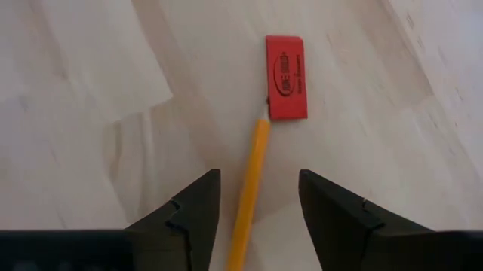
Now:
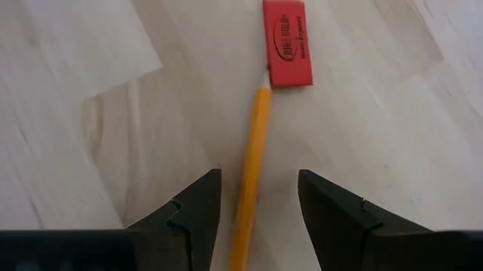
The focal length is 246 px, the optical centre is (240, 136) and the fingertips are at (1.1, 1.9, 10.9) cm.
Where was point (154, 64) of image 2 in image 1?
[165, 95]
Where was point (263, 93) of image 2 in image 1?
[262, 123]
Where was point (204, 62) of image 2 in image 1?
[210, 94]
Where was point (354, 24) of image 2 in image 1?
[351, 60]
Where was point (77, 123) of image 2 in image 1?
[99, 147]
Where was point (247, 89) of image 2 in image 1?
[248, 120]
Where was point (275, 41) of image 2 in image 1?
[275, 77]
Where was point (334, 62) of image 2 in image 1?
[329, 96]
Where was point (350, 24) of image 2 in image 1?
[347, 60]
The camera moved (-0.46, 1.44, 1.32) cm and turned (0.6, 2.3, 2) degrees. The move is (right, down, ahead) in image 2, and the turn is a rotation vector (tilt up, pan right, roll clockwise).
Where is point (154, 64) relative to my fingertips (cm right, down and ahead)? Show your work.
In image 1: (165, 95)
Lens distortion: small
With the camera's turn undone = (165, 95) rotated by (-0.6, -2.3, -2) degrees = (153, 100)
Shift in y = 100 − 64 = 36 px
Pixels from centre = 100 − 136 = -36 px
Depth = (focal length × move down − pixels from centre × move ahead) ÷ shift = (246 × 1.44 − (-36) × 1.32) ÷ 36 = (354.24 − (-47.52)) ÷ 36 = 401.76 ÷ 36 = 11.2 cm
Right of the camera = (x − centre x) × depth ÷ focal length = (154 − 240) × 11.2 ÷ 246 = -3.9 cm
Down from the camera = (y − centre y) × depth ÷ focal length = (64 − 136) × 11.2 ÷ 246 = -3.3 cm
Offset = (right, down, depth) − fingertips = (-3.9, -3.3, 11.2) − (1.1, 1.9, 10.9) = (-5.0, -5.2, 0.3) cm
Would closing now pinch that exact spot? no
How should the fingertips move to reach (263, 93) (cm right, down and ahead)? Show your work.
In image 1: (262, 123)
Lens distortion: small
With the camera's turn undone = (262, 123) rotated by (-0.6, -2.3, -2) degrees = (252, 125)
Shift in y = 125 − 93 = 32 px
Pixels from centre = 125 − 136 = -11 px
Depth = (focal length × move down − pixels from centre × move ahead) ÷ shift = (246 × 1.44 − (-11) × 1.32) ÷ 32 = (354.24 − (-14.52)) ÷ 32 = 368.76 ÷ 32 = 11.5 cm
Right of the camera = (x − centre x) × depth ÷ focal length = (263 − 240) × 11.5 ÷ 246 = 1.1 cm
Down from the camera = (y − centre y) × depth ÷ focal length = (93 − 136) × 11.5 ÷ 246 = -2.0 cm
Offset = (right, down, depth) − fingertips = (1.1, -2.0, 11.5) − (1.1, 1.9, 10.9) = (0.0, -3.9, 0.6) cm
Would closing now pinch that exact spot? no
